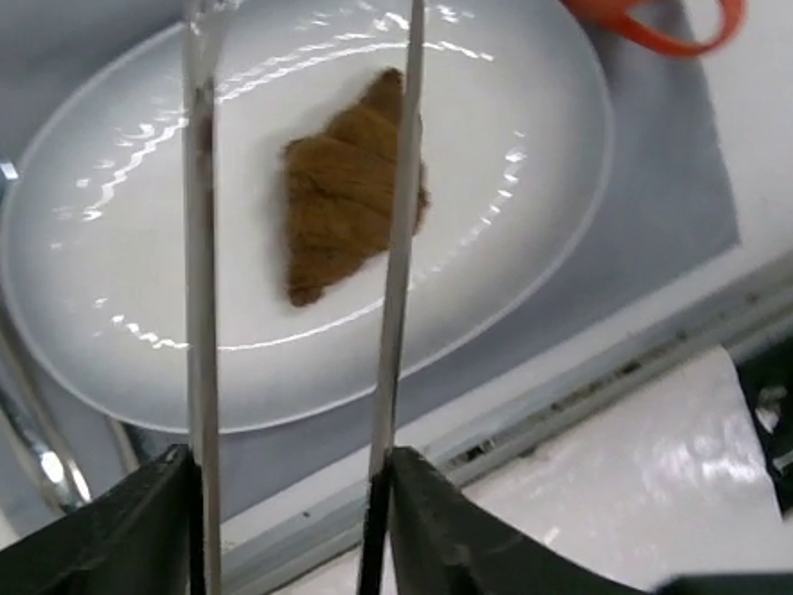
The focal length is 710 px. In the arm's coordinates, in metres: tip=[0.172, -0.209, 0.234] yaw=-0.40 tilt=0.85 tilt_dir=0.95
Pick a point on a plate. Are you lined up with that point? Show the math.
Plate: at (132, 283)
Spot straight below the gripper: (202, 388)
Error right in the picture: about -0.033 m
Error up in the picture: about 0.053 m
Picture right, in the arm's axes = (cos(yaw), sin(yaw)) = (cos(-0.40), sin(-0.40)) = (0.921, -0.389)
Picture up, in the arm's axes = (-sin(yaw), cos(yaw)) = (0.389, 0.921)
Move = error right * picture right + error up * picture up = -0.033 * (0.921, -0.389) + 0.053 * (0.389, 0.921) = (-0.010, 0.062) m
Goal = tip + move = (0.172, -0.209) + (-0.010, 0.062) = (0.162, -0.147) m
Distance to move = sqrt((-0.010)^2 + 0.062^2) = 0.063 m
Lined up (within 0.02 m)? 0.063 >= 0.02, so no
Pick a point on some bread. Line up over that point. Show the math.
Bread: at (347, 184)
Spot straight below the gripper: (202, 388)
Error right in the picture: about 0.067 m
Error up in the picture: about 0.098 m
Picture right, in the arm's axes = (cos(yaw), sin(yaw)) = (cos(-0.40), sin(-0.40)) = (0.921, -0.389)
Picture up, in the arm's axes = (-sin(yaw), cos(yaw)) = (0.389, 0.921)
Move = error right * picture right + error up * picture up = 0.067 * (0.921, -0.389) + 0.098 * (0.389, 0.921) = (0.100, 0.064) m
Goal = tip + move = (0.172, -0.209) + (0.100, 0.064) = (0.272, -0.145) m
Distance to move = sqrt(0.100^2 + 0.064^2) = 0.119 m
Lined up to begin with (within 0.02 m)? 0.119 >= 0.02, so no
